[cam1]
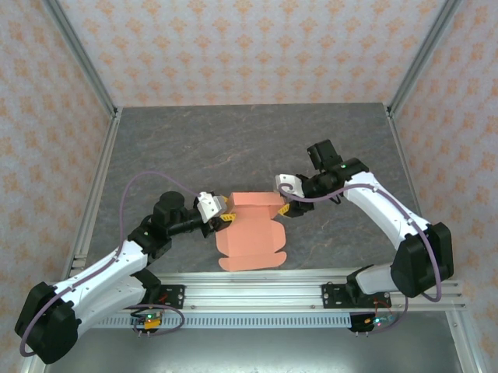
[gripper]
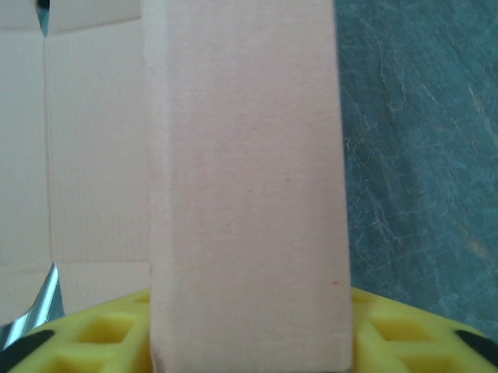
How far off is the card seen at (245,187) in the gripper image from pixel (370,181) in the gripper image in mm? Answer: Roughly 257 mm in a straight line.
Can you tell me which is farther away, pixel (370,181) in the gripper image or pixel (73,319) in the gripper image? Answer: It's pixel (370,181) in the gripper image.
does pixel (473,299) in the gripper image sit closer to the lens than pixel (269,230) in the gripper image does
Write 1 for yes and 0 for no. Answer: 0
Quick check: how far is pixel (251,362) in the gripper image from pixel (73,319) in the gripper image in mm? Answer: Roughly 42 mm in a straight line.
